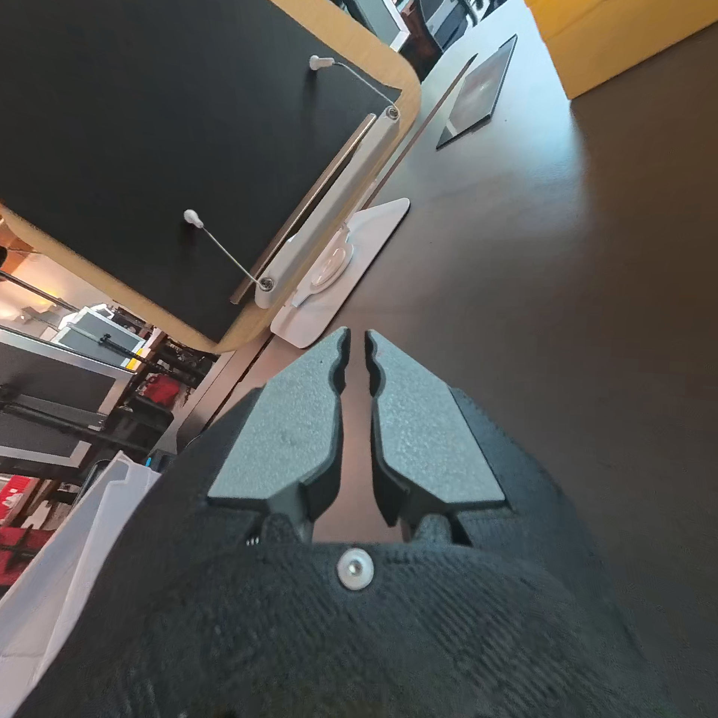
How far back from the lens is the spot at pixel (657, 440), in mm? It's about 112 mm away.
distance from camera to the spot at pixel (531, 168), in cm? 24.4 cm or so.
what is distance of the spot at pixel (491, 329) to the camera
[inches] About 7.4 in from the camera.
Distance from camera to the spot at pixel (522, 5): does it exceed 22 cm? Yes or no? Yes.
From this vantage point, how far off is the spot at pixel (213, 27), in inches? 10.7 in or so.
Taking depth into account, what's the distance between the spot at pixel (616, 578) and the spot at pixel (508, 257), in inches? approx 7.2 in
